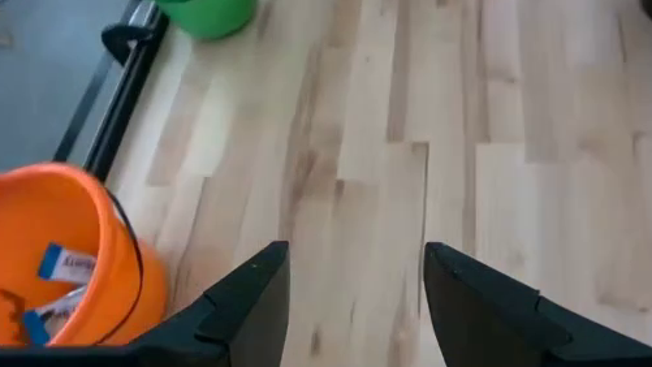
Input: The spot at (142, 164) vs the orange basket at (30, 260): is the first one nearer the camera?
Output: No
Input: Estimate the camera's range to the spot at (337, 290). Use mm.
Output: About 369 millimeters from the camera.
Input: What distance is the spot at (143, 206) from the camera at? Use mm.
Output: The camera is 453 millimeters from the spot at (143, 206).
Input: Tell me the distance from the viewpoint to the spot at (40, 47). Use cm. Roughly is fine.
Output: 205 centimeters, roughly.
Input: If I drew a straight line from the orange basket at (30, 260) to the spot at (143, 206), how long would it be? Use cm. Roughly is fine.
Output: Best guess: 12 centimeters.
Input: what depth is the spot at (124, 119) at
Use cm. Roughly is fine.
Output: Looks like 51 centimeters.
